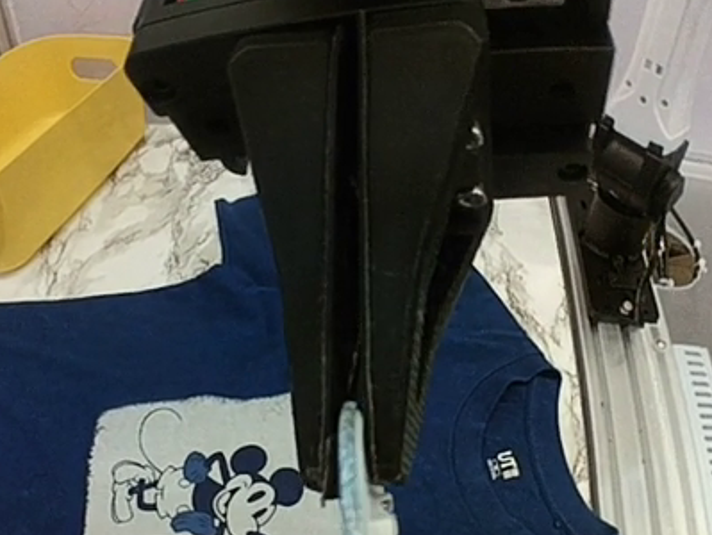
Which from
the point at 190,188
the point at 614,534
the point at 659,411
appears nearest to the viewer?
the point at 614,534

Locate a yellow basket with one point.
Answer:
(18,148)

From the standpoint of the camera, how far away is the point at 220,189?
623 millimetres

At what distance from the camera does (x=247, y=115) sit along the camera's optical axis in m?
0.102

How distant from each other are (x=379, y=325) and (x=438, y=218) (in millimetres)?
19

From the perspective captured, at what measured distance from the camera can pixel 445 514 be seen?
1.227ft

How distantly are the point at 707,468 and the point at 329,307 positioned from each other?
0.438 meters

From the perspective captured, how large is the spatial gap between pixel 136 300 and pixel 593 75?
467 mm

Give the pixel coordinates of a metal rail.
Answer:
[641, 441]

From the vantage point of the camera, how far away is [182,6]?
0.372 ft

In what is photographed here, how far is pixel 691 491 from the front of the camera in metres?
0.385

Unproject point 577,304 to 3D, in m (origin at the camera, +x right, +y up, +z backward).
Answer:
(0.200, -0.032, -0.518)

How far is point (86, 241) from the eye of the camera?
56.7cm

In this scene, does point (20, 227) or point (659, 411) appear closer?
point (659, 411)

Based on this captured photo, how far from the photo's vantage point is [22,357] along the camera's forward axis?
0.463 m

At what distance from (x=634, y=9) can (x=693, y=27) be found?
0.258 metres

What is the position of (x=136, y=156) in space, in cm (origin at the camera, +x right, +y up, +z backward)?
(-25.7, 13.2, -66.8)

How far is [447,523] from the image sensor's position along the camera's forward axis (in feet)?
1.213

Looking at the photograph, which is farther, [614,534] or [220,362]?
[220,362]
